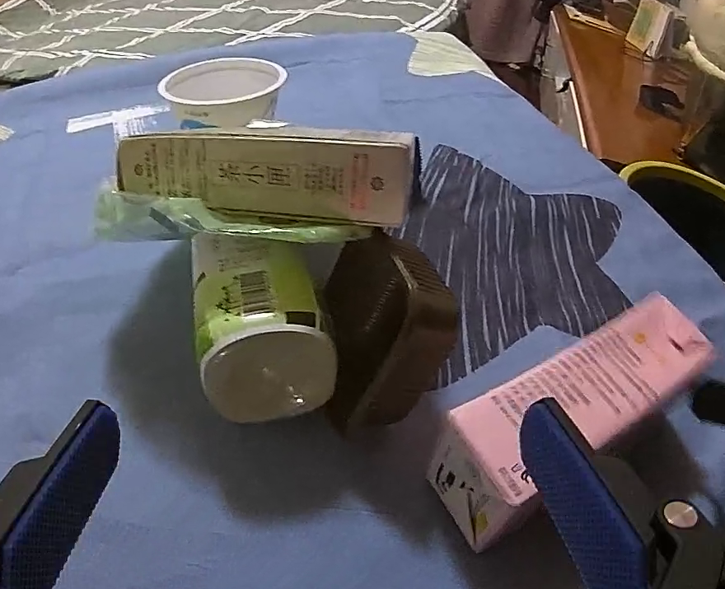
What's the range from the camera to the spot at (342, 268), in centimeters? The camera is separated from the spot at (342, 268) by 19.1 centimeters.
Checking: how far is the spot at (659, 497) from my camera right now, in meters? Along the camera's viewing axis, the spot at (659, 497) is 0.178 meters out.
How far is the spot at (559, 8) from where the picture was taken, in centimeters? The estimated depth of the spot at (559, 8) from the camera is 182.1 centimeters.
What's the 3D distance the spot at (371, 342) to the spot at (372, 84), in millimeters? The direct distance between the spot at (371, 342) and the spot at (372, 84) works out to 351 millimeters.
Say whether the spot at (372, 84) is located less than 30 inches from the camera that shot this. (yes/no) Yes.
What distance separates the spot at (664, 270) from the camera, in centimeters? The estimated depth of the spot at (664, 270) from the camera is 29.1 centimeters.
